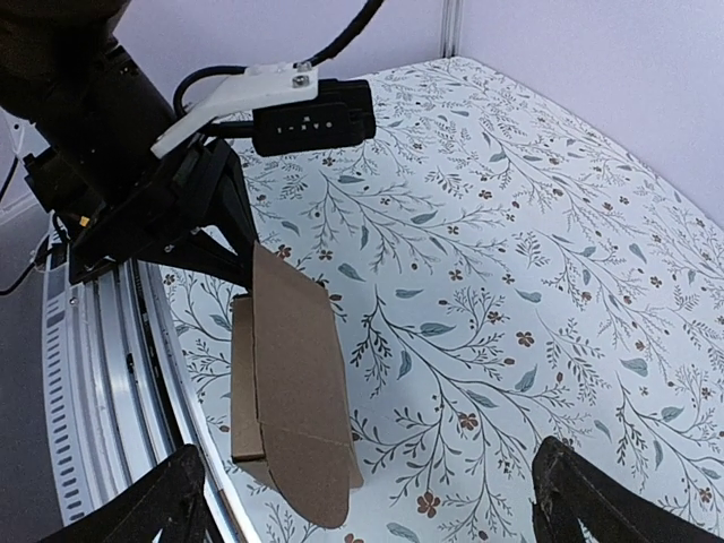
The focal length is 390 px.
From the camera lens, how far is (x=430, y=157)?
1.644 ft

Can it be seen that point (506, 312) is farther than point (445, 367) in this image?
Yes

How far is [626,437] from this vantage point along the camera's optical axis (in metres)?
0.259

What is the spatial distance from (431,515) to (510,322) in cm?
18.5

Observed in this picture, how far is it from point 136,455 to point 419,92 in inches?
26.24

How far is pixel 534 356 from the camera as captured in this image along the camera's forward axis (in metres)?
0.315

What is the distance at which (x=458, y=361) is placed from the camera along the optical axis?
0.317 meters

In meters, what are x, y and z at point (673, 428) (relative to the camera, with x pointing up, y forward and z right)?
(-0.147, 0.255, 0.287)

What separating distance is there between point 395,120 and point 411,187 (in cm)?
16.8

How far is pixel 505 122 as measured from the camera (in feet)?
1.860

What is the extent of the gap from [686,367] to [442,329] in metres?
0.269

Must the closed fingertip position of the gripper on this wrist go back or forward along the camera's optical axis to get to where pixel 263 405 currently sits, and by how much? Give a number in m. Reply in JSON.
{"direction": "forward", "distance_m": 0.054}

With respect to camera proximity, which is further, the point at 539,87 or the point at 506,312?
the point at 539,87

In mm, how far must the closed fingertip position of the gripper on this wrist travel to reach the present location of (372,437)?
201

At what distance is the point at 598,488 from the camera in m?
0.062

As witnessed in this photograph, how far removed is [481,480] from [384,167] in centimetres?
37.9

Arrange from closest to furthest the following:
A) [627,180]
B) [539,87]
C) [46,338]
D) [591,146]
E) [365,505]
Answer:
[365,505] < [46,338] < [627,180] < [591,146] < [539,87]

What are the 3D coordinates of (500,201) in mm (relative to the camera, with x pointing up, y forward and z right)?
(82, 444, 166)

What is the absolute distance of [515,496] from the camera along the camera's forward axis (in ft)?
0.793

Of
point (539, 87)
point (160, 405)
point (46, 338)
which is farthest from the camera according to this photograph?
point (539, 87)

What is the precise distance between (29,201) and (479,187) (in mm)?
707

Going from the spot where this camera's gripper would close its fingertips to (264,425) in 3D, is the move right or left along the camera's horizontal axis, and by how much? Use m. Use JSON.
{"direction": "left", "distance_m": 0.041}

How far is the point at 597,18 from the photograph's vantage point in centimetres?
46.1

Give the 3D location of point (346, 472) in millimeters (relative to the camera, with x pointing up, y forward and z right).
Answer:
(-96, 165, -8)

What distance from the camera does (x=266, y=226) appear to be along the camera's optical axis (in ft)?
1.394

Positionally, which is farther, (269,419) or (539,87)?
(539,87)

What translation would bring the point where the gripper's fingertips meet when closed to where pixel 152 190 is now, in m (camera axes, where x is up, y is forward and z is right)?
(0.083, 0.036, -0.081)
